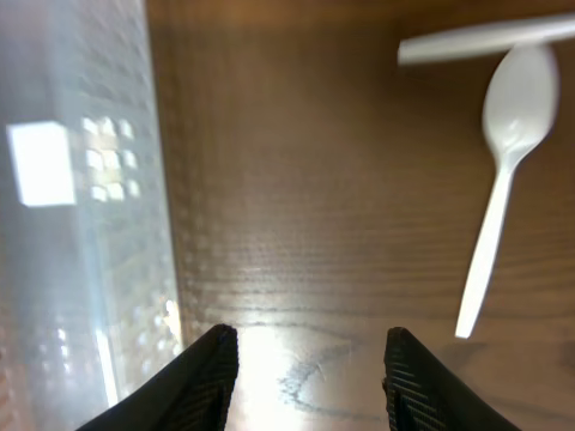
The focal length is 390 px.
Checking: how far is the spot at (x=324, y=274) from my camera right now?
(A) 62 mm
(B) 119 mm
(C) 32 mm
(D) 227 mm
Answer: D
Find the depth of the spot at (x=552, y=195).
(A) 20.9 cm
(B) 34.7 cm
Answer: A
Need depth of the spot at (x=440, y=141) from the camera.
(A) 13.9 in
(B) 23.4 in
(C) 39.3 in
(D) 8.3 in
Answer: D
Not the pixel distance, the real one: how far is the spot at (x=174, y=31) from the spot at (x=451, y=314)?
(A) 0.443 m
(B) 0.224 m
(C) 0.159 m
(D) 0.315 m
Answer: B
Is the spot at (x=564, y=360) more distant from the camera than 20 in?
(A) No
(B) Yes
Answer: A
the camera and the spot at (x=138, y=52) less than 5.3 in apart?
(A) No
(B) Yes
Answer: A
